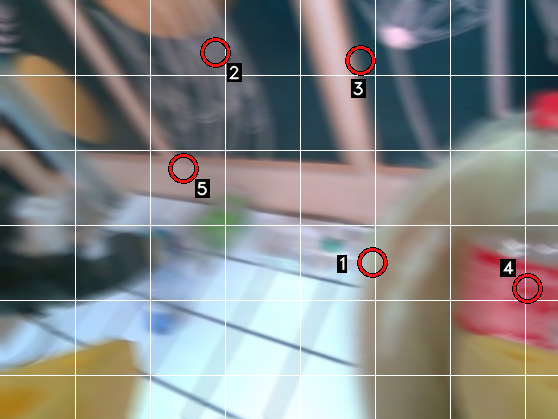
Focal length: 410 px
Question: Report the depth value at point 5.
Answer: 71.0 cm

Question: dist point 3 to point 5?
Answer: 39.7 cm

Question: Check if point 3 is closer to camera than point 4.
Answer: no

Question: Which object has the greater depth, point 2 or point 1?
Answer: point 2

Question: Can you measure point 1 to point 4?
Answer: 7.3 cm

